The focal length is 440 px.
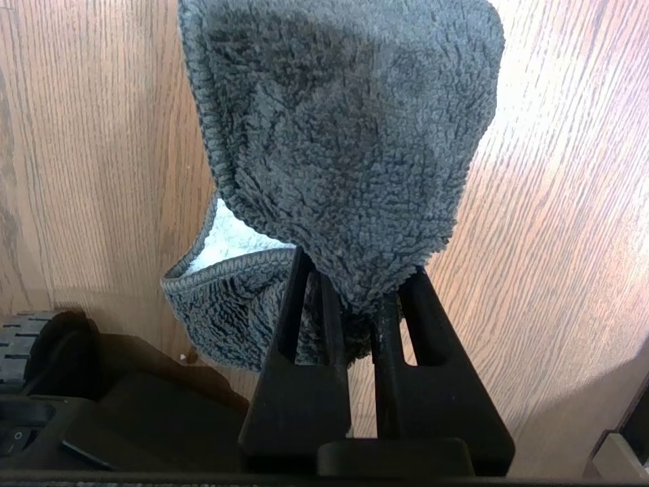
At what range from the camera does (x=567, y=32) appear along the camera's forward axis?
402 mm

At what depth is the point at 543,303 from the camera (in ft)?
1.71

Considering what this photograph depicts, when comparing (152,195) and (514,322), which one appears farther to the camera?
(514,322)

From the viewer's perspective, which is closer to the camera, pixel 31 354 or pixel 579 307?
pixel 31 354

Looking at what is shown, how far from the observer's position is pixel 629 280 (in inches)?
19.88

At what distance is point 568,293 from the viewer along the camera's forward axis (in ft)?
1.69

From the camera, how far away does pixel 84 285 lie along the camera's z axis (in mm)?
514

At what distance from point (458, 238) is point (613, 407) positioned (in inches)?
13.28

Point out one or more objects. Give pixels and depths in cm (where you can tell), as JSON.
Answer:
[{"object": "cloth", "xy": [341, 136]}, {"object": "bare planks", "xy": [592, 203], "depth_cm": 47.0}]

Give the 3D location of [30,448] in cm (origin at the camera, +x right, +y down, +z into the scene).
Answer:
(-22.8, 15.9, 32.6)

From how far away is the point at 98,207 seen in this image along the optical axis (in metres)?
0.47

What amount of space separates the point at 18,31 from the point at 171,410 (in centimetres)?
41.8

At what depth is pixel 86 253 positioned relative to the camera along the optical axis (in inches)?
19.53

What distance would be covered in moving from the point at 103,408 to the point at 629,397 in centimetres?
62.6

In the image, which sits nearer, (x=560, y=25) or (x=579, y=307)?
(x=560, y=25)

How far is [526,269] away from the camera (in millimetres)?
504

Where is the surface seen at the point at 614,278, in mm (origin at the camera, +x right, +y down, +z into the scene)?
(332, 40, 504)

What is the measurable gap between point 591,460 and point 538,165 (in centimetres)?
44.7
